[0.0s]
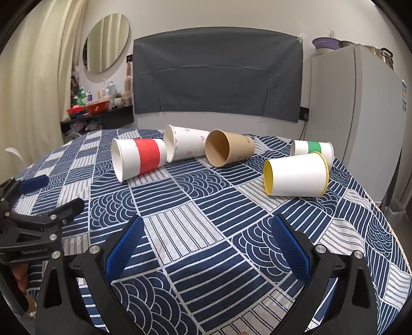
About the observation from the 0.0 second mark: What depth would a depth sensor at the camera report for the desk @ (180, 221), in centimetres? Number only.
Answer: 18.1
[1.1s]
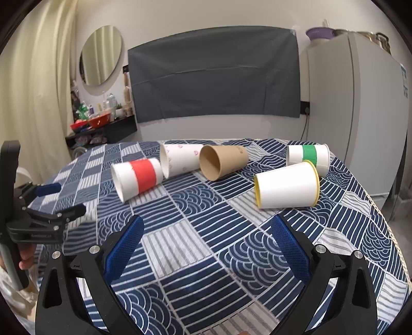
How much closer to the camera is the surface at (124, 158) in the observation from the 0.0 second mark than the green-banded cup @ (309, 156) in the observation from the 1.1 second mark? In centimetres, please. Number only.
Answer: 4.8
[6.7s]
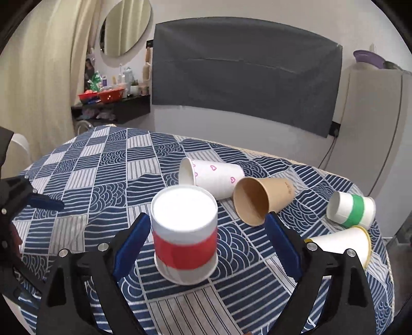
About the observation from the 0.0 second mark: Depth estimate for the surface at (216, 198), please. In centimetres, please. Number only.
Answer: 22.2
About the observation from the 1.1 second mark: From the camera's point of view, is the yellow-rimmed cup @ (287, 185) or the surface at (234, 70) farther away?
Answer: surface at (234, 70)
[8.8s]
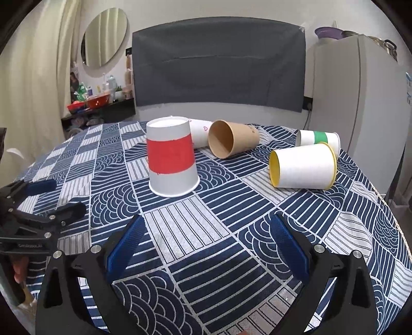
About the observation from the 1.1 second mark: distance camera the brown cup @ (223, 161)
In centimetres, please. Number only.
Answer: 28.0
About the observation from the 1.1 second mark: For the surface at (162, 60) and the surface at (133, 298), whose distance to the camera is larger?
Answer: surface at (162, 60)
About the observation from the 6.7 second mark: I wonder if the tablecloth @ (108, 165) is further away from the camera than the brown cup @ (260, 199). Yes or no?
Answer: Yes.
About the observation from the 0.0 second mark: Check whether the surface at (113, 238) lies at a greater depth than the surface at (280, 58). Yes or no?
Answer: No.
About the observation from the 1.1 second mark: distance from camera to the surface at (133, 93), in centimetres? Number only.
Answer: 99.6
